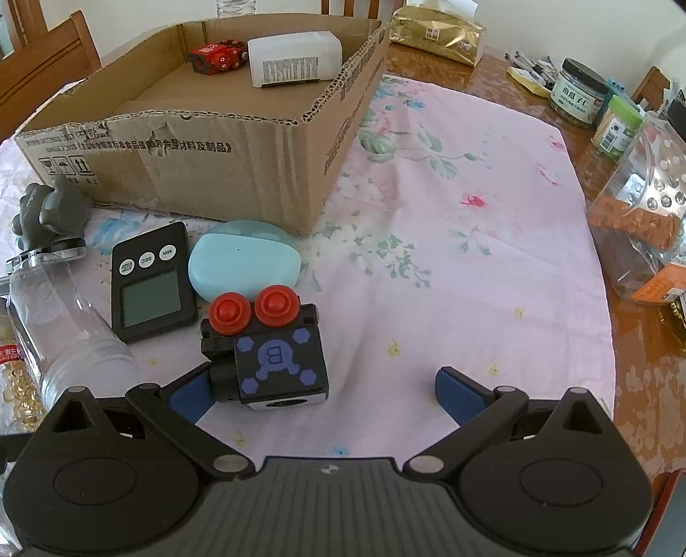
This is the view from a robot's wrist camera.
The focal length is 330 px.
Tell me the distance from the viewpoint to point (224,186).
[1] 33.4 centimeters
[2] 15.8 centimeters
2
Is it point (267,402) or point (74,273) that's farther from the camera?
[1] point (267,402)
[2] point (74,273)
2
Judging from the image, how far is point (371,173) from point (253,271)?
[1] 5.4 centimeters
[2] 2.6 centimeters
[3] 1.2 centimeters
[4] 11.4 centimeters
4
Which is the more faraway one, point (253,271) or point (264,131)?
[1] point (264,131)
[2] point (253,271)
2
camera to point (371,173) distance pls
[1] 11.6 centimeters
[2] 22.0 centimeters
2
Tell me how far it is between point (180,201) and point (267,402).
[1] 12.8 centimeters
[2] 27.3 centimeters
1
